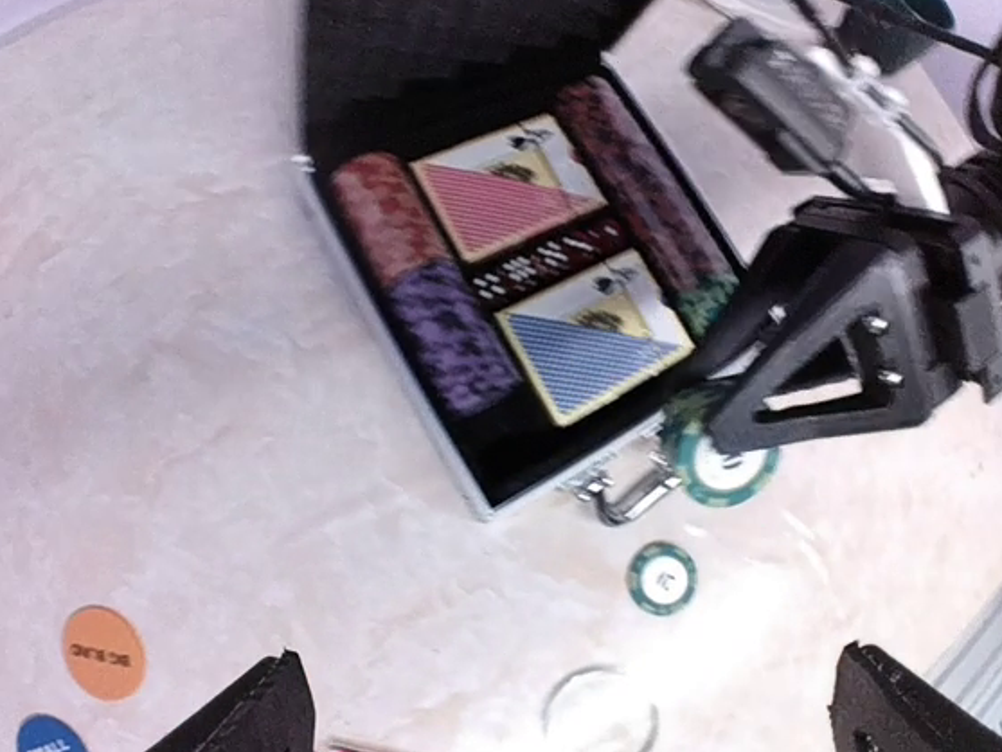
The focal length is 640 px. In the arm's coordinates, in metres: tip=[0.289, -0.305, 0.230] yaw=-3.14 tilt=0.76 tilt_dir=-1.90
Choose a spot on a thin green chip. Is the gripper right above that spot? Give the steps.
Thin green chip: pixel (661, 572)
Spot straight below the gripper: (436, 594)
Offset right in the picture ~ 0.121 m
Offset up in the picture ~ 0.008 m
Picture right, in the arm's axes = (cos(yaw), sin(yaw)) = (cos(-3.14), sin(-3.14)) = (-1.000, -0.002)
Picture up, in the arm's axes = (-sin(yaw), cos(yaw)) = (0.002, -1.000)
Move = offset right * picture right + offset up * picture up = 0.121 * (-1.000, -0.002) + 0.008 * (0.002, -1.000) = (-0.121, -0.008) m
Goal = tip + move = (0.289, -0.305) + (-0.121, -0.008) = (0.168, -0.313) m
Distance to move = sqrt((-0.121)**2 + (-0.008)**2) = 0.121 m
Lined up (within 0.02 m)? 0.121 >= 0.02, so no
